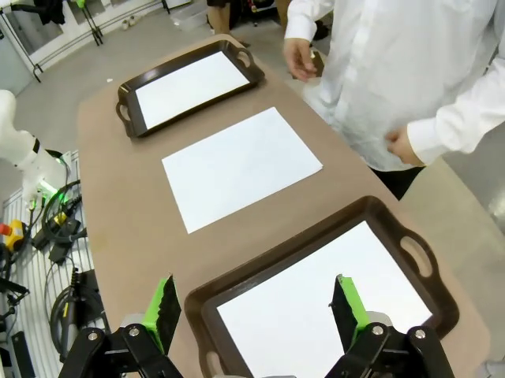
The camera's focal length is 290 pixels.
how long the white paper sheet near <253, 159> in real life Around 295 mm long.
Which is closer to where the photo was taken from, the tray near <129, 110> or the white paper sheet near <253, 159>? Going with the white paper sheet.
